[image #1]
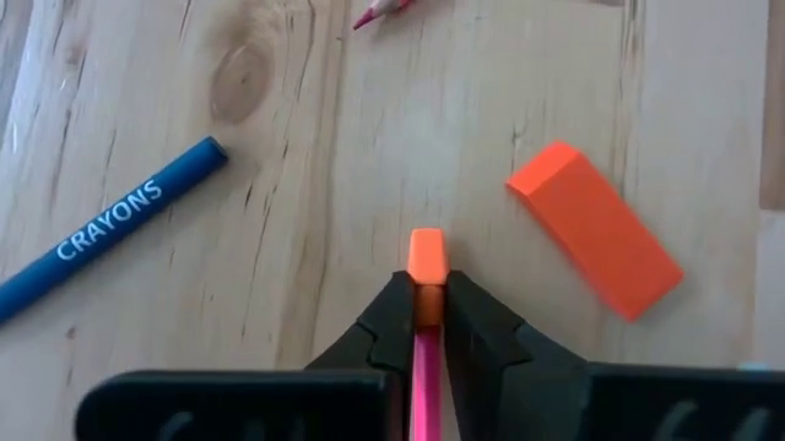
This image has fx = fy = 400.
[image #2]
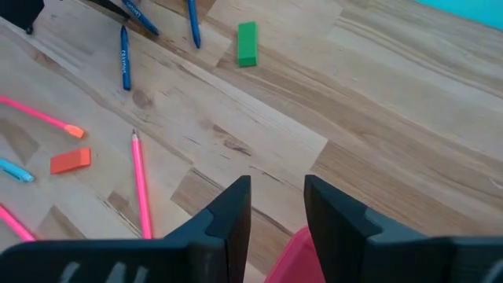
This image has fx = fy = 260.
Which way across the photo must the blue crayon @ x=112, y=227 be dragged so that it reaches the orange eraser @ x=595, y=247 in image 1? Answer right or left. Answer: right
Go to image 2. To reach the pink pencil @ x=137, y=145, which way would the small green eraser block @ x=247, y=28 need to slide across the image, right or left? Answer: left
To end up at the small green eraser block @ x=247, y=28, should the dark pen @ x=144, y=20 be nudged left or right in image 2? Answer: right
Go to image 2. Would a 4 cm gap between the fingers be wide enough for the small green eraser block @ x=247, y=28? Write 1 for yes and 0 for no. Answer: 1
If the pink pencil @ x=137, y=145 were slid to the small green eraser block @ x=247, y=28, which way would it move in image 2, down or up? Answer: up
